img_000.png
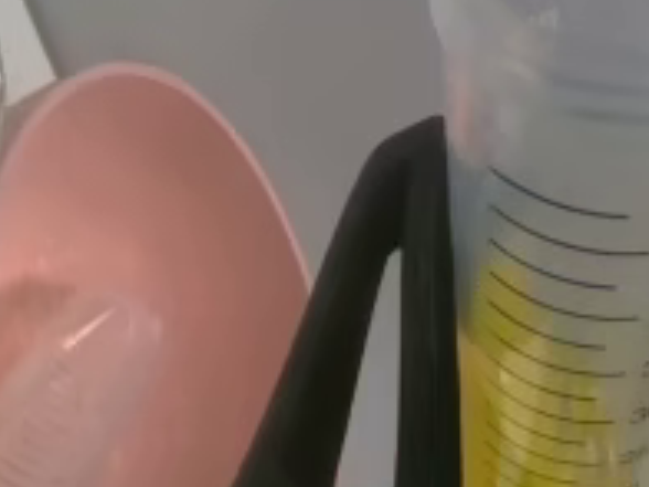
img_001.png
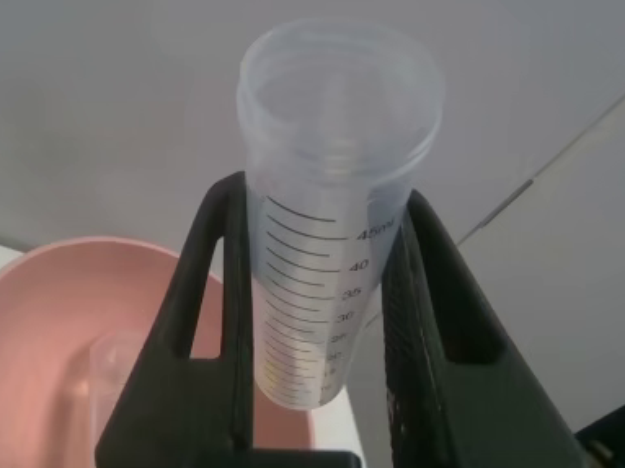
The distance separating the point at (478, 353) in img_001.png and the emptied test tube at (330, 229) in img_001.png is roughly 3.5 cm.
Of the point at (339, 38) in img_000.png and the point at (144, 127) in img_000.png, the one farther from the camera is the point at (339, 38) in img_000.png.
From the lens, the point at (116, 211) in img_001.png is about 28.8 cm away.
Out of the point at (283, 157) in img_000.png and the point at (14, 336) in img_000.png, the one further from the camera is the point at (283, 157) in img_000.png.
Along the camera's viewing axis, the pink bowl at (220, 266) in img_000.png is 29.8 cm out.
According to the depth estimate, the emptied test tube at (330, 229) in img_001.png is 10.4 cm from the camera.
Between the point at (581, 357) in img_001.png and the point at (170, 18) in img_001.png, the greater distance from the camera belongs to the point at (581, 357) in img_001.png.
